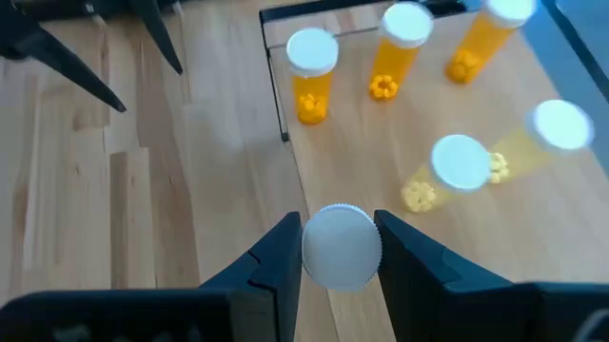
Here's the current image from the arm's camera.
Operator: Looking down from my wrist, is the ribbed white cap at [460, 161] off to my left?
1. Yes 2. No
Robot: 2
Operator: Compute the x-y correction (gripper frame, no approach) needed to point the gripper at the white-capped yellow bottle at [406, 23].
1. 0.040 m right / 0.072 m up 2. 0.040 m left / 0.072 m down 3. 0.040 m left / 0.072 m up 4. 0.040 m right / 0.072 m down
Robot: 1
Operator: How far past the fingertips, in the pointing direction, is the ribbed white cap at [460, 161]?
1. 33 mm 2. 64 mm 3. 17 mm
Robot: 1
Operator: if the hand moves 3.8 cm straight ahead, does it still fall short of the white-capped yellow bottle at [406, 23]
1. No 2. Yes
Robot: 2
